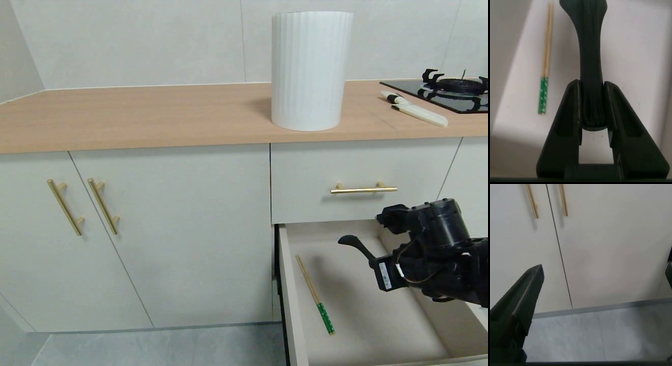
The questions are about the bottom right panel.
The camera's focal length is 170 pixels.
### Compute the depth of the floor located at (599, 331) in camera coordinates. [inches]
32.9 inches

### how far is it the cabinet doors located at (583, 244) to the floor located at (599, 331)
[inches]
19.0 inches

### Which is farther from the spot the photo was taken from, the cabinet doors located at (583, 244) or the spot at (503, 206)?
the cabinet doors located at (583, 244)

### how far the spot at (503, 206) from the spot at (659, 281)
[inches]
25.7 inches

